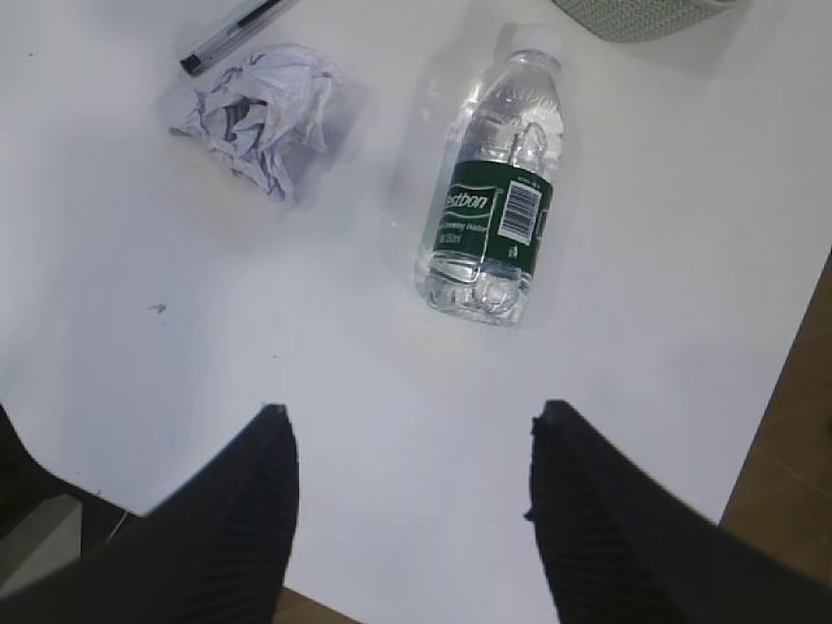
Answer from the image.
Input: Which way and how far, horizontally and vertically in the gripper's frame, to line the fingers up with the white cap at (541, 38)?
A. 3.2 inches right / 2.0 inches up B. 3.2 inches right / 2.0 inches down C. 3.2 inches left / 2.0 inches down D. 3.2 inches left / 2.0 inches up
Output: A.
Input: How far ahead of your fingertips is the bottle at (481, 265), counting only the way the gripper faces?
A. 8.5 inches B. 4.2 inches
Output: A.
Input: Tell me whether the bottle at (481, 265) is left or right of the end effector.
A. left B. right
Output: B.
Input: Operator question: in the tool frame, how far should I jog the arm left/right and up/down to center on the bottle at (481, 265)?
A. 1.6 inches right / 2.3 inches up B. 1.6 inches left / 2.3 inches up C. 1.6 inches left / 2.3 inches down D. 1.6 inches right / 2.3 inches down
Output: D.
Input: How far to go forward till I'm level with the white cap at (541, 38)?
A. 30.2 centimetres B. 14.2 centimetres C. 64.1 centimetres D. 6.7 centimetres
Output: A.
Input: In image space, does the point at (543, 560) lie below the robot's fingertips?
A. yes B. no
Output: A.
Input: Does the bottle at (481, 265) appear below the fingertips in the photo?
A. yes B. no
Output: B.
